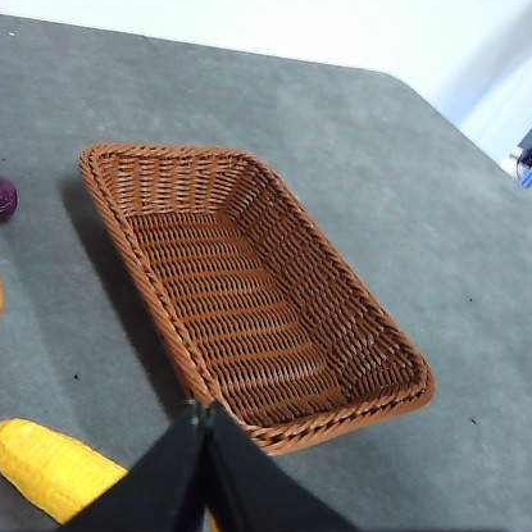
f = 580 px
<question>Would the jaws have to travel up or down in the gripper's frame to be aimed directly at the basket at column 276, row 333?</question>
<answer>down</answer>
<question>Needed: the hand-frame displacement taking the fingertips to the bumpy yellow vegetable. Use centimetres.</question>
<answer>8.0 to the left, 11.8 down, 15.2 forward</answer>
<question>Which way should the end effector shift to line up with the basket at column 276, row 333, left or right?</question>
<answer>right</answer>
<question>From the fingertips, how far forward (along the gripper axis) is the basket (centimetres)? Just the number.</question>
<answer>34.2</answer>
